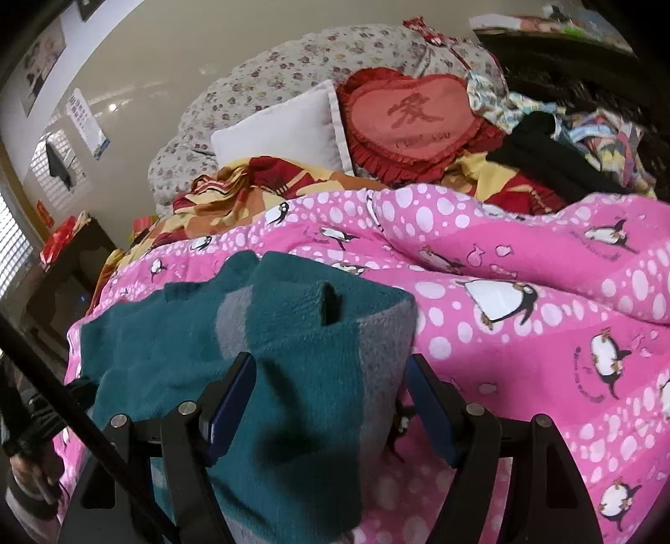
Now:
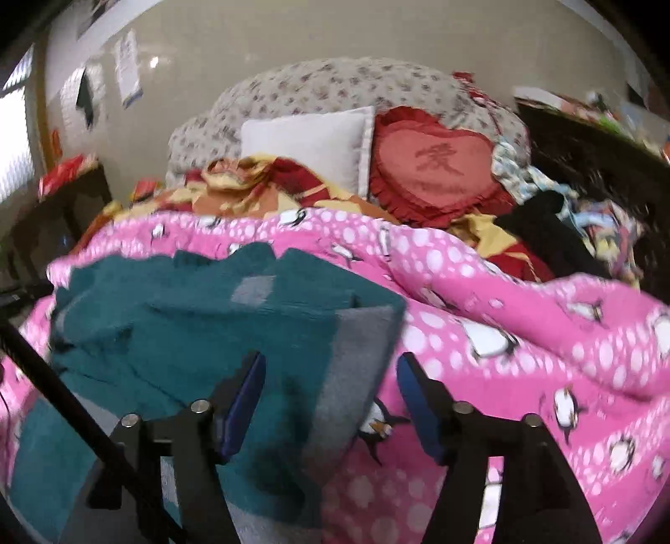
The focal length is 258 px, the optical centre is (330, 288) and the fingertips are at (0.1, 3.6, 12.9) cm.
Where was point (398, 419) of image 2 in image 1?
[414, 410]
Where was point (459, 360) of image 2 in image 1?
[469, 332]
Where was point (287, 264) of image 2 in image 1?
[264, 270]
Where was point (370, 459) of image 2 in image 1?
[392, 457]
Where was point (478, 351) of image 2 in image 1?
[489, 316]
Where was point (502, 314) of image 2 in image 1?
[513, 262]
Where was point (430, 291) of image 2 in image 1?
[430, 253]
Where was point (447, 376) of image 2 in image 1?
[458, 352]
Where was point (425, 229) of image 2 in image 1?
[407, 187]
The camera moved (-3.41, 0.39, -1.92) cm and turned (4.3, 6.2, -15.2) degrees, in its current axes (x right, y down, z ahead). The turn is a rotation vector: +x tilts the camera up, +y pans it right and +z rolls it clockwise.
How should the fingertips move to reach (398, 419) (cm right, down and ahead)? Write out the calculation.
Same point in image 1: (414, 410)
Lens distortion: too large to triangulate
Depth ≈ 16.1 cm
Right of the camera ≈ 4.9 cm
Down from the camera ≈ 9.3 cm
From the fingertips = (right, down, depth) - fingertips = (4.9, 9.3, 16.1) - (0.1, 3.6, 12.9) = (4.8, 5.7, 3.2) cm
Is that point where the fingertips would close? no
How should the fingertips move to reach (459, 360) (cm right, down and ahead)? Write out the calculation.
Same point in image 1: (469, 332)
Lens distortion: too large to triangulate
Depth ≈ 15.8 cm
Right of the camera ≈ 9.0 cm
Down from the camera ≈ 5.0 cm
From the fingertips = (right, down, depth) - fingertips = (9.0, 5.0, 15.8) - (0.1, 3.6, 12.9) = (8.9, 1.4, 2.9) cm
Is that point where the fingertips would close? no
